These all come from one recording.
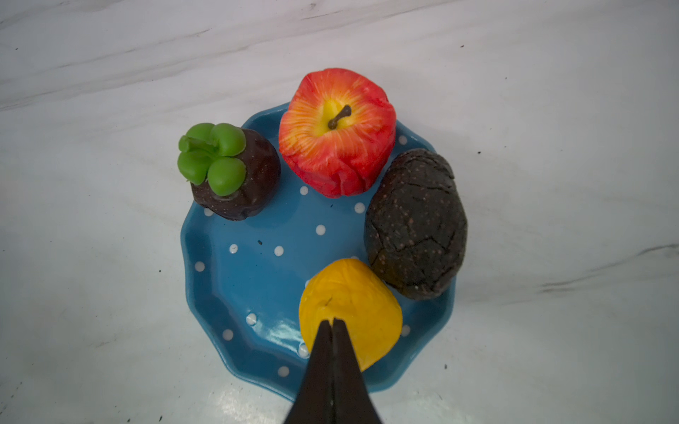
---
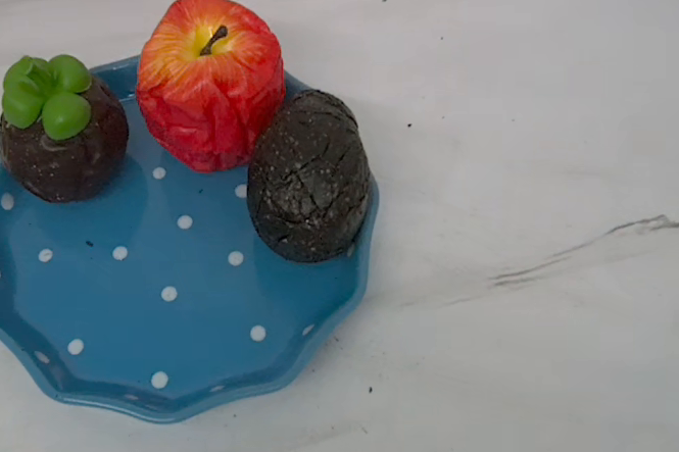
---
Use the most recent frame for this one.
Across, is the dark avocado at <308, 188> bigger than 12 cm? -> No
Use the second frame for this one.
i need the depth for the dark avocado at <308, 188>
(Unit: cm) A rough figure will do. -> Approximately 29 cm
